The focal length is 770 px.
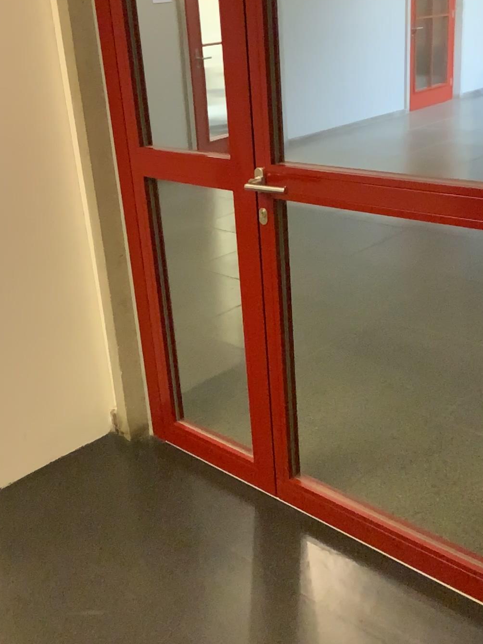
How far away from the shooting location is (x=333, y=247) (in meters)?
4.74

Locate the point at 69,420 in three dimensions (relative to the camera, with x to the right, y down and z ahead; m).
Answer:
(-0.63, 0.36, 2.82)

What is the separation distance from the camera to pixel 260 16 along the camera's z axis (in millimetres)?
1885

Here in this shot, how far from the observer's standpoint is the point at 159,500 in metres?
2.54

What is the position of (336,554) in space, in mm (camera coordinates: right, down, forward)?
(274, 665, 2212)

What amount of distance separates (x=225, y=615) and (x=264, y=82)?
1.40 metres

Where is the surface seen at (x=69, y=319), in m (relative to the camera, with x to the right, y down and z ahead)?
(-0.61, -0.01, 2.71)

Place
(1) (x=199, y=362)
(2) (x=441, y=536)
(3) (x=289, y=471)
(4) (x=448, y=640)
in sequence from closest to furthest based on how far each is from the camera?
(4) (x=448, y=640)
(2) (x=441, y=536)
(3) (x=289, y=471)
(1) (x=199, y=362)

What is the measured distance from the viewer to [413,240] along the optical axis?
4792 millimetres

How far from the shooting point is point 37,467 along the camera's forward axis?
273 centimetres

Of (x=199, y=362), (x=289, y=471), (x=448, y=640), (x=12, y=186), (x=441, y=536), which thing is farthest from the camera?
(x=199, y=362)

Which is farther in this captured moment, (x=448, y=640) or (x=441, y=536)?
(x=441, y=536)

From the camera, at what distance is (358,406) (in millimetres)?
3001

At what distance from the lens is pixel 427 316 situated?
12.3ft

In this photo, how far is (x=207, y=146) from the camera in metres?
2.71

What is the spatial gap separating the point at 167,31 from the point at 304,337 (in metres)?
1.54

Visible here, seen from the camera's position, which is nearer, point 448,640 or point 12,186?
point 448,640

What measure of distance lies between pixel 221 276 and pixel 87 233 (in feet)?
2.44

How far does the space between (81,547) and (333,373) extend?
4.43 ft

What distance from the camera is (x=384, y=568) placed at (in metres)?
2.13

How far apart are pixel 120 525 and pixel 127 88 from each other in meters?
1.37

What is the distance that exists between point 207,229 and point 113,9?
103cm

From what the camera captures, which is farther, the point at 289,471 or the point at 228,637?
the point at 289,471
